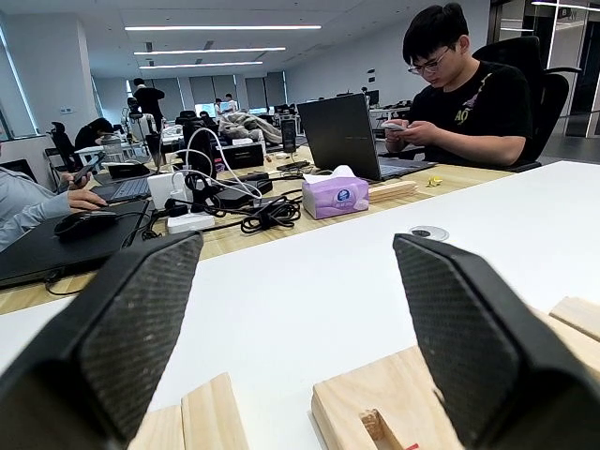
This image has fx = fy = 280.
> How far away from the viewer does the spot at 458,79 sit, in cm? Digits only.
106.5
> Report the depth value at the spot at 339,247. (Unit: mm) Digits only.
453
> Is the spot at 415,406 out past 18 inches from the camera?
no
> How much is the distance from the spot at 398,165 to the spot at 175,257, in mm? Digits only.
990
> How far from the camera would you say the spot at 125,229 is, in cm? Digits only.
57.9
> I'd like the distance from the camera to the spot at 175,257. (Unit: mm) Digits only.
80
